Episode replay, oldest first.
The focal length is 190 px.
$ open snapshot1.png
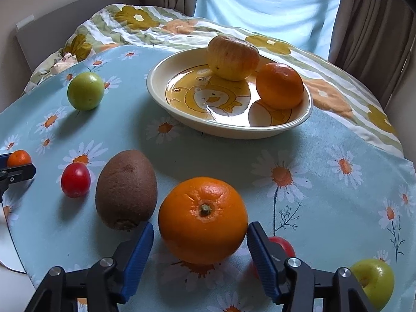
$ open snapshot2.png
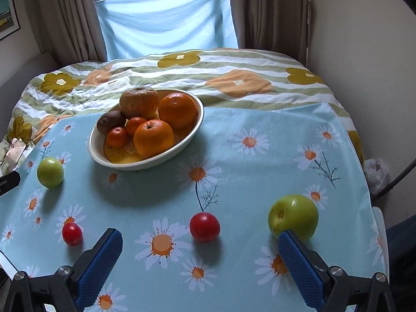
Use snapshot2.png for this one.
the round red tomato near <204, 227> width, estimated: 3 centimeters.
